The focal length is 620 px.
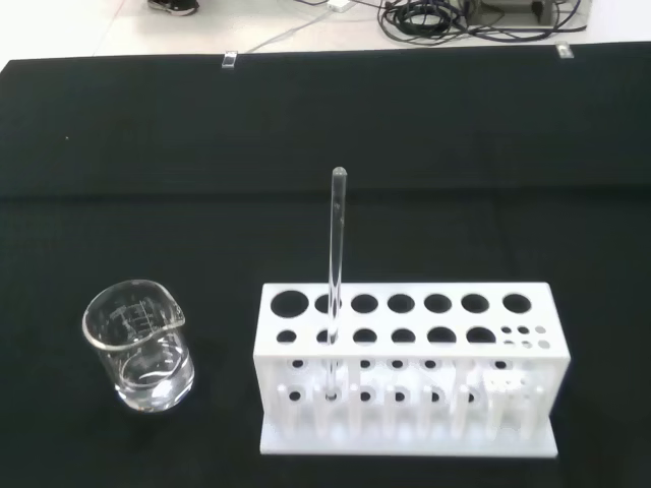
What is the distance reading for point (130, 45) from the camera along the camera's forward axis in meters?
2.43

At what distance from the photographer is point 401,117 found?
81.9cm

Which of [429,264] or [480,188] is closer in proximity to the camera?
[429,264]

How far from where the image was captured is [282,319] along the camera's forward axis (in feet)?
1.57

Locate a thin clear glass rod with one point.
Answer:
[335,261]

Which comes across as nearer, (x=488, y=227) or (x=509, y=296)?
(x=509, y=296)

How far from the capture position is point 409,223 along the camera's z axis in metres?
0.68

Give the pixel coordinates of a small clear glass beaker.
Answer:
(139,347)

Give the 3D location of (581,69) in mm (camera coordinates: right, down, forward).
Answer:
(356, -247, 884)

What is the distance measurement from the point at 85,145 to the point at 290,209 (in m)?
0.30

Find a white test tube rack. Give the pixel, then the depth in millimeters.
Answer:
(407,357), 452 millimeters

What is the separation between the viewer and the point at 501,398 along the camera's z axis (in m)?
0.46

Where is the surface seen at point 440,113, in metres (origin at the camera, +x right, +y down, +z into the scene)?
(0.148, -0.174, 0.823)

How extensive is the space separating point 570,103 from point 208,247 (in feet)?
1.68

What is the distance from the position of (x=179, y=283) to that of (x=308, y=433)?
0.715 ft

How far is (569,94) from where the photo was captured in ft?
2.77

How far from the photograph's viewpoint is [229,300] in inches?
23.94

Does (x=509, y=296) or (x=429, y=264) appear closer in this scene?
(x=509, y=296)

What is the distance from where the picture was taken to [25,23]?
8.492 feet

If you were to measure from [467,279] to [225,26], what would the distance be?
2177 millimetres
